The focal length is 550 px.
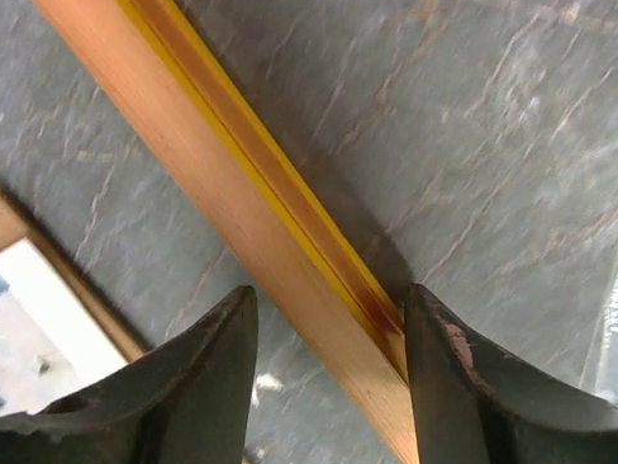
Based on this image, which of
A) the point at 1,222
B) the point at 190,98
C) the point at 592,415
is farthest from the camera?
the point at 1,222

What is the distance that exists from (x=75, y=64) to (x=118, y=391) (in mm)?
92

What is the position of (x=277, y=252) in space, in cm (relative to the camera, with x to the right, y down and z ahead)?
(-0.8, 0.5, 14.2)

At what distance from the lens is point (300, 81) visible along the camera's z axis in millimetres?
134

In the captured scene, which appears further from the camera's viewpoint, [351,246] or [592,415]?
[351,246]

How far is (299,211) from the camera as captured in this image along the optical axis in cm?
14.0

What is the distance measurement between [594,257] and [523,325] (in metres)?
0.026

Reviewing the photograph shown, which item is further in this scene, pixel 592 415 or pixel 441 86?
pixel 441 86

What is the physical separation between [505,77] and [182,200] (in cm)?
8.8

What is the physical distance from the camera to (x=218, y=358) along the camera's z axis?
3.85 inches

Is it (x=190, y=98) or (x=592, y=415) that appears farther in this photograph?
(x=190, y=98)

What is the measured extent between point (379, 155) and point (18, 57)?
3.68 inches

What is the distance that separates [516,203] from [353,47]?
5.7 centimetres

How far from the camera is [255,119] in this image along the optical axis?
13.7 centimetres

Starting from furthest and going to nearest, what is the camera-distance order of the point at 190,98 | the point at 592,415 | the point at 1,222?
the point at 1,222
the point at 190,98
the point at 592,415

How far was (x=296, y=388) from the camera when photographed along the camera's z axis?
16.4cm

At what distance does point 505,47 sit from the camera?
0.126 meters

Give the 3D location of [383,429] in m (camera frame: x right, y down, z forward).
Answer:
(0.022, 0.059, 0.163)

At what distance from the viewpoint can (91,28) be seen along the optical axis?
0.130 metres

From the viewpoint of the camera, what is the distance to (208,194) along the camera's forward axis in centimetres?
14.1

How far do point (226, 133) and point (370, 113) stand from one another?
0.036 m

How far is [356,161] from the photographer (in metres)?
0.139

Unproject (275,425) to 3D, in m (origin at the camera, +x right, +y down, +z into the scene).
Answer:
(-0.010, 0.059, 0.169)
